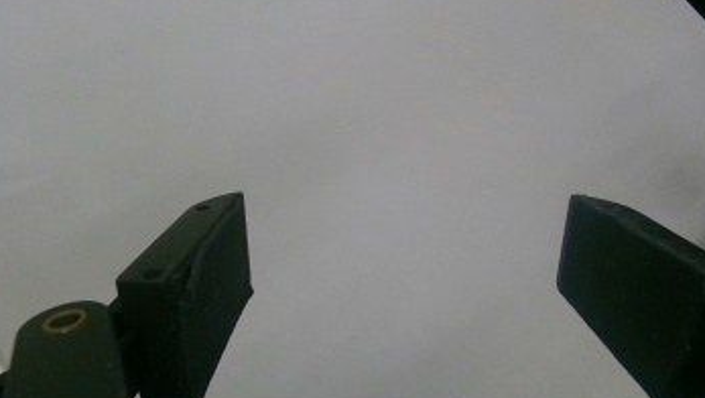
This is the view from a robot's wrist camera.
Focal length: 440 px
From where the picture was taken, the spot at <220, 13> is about 258 mm away.
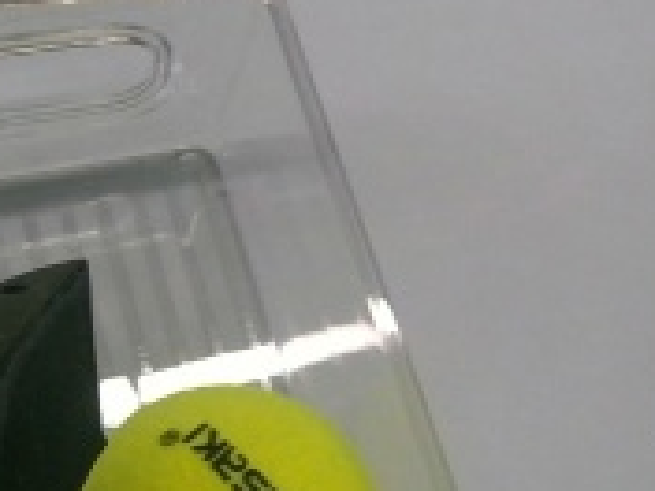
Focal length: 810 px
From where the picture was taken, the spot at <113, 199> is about 233 mm away.
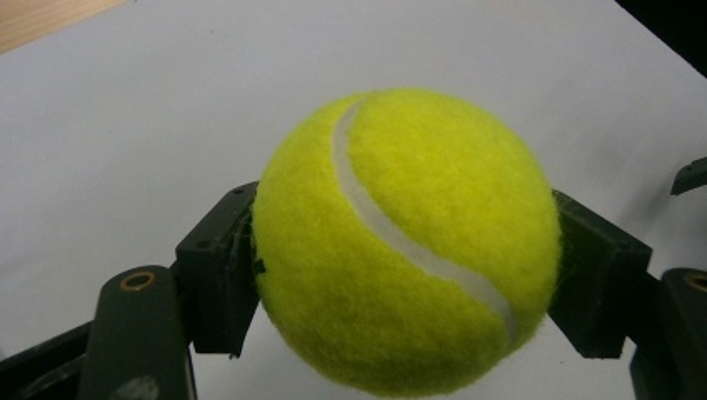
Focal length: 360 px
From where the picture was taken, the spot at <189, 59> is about 248 mm away.
